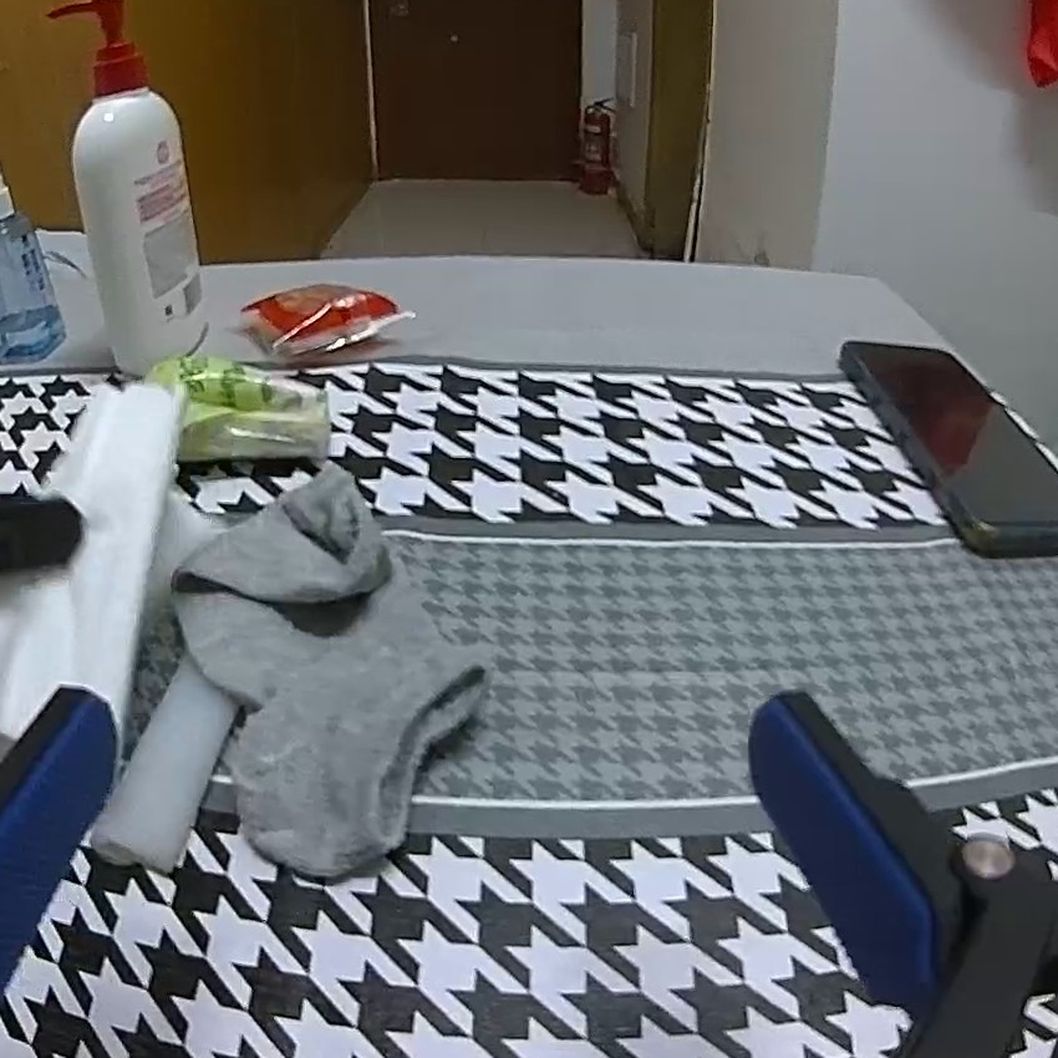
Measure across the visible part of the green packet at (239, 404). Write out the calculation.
Real span ≈ 3.9 cm
Endpoints: (238, 364), (241, 462)
Apparent span = √((241 − 238)² + (462 − 364)²) = 98 px
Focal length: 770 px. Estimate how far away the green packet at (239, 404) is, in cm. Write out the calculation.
Distance from the camera = focal length × real span ÷ apparent span = 770 × 3.9 ÷ 98 = 30.6 cm
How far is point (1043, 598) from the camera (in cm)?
22.0
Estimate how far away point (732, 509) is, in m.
0.275
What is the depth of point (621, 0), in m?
2.948
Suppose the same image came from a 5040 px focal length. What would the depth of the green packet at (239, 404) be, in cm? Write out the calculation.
Distance from the camera = focal length × real span ÷ apparent span = 5040 × 3.9 ÷ 98 = 200.6 cm
